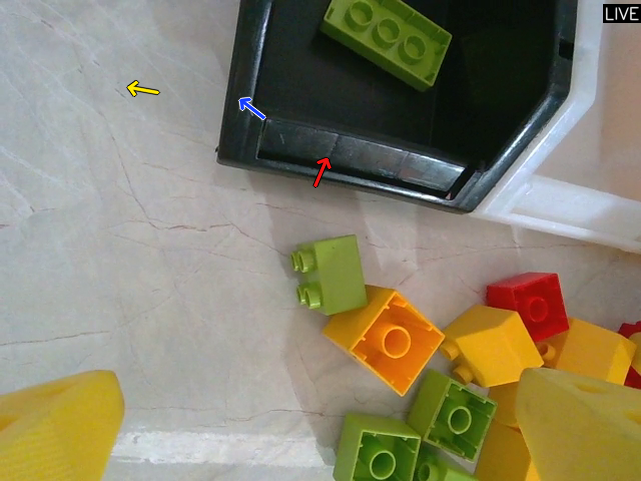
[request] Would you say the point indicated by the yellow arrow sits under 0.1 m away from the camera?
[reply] No.
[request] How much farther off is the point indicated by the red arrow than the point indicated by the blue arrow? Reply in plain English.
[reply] 0.024 m.
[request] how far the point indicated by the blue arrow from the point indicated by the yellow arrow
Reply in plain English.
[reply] Just about 0.071 m.
